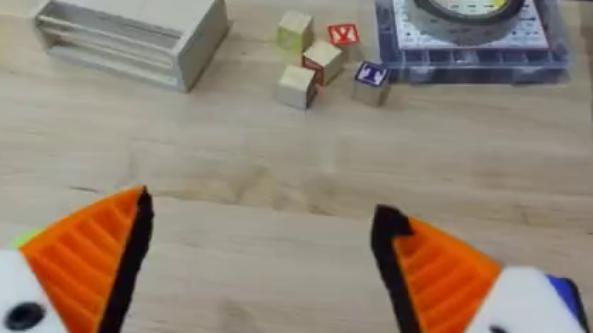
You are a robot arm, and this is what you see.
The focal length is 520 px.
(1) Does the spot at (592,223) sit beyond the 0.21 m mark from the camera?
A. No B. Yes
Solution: B.
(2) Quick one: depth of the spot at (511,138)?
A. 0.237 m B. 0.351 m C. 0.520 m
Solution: C.
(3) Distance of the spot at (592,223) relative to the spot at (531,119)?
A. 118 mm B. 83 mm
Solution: A.
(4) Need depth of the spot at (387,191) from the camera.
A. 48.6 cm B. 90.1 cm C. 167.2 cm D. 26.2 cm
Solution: A.
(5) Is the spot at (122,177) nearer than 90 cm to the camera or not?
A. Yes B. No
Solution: A.
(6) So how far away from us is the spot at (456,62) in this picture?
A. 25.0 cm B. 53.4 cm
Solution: B.
